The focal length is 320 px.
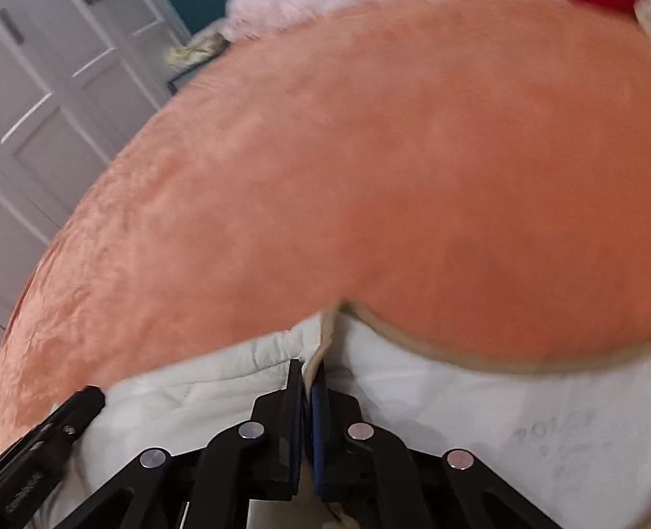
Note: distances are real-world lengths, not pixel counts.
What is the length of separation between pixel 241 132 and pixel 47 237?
3.206ft

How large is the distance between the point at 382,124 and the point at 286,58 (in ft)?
1.157

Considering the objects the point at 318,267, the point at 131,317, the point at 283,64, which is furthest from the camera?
the point at 283,64

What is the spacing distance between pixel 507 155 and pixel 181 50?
1.690 m

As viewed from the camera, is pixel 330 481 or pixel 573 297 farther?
pixel 573 297

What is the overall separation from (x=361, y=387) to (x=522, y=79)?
0.867ft

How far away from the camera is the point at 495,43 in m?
0.258

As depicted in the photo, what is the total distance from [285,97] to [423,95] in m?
0.158

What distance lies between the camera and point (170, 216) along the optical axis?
23.5 cm

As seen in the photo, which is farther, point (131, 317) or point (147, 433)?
point (131, 317)

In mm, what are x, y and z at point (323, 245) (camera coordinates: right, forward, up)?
(-1, 155, 9)

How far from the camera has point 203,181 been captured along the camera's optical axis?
250 mm

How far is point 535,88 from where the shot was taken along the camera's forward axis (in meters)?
0.182

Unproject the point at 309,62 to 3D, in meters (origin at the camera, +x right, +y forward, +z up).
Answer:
(-0.019, 0.380, 0.282)

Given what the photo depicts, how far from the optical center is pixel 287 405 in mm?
88

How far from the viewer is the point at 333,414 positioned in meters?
0.085

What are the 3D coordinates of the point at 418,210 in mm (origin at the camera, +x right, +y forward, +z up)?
(44, 147, 26)

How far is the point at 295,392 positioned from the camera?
0.094m

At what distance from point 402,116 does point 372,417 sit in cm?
19.5

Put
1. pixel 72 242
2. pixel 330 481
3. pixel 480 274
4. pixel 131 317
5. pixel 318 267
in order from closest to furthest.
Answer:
1. pixel 330 481
2. pixel 480 274
3. pixel 318 267
4. pixel 131 317
5. pixel 72 242

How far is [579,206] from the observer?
11.4cm

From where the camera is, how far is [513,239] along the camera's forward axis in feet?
0.391
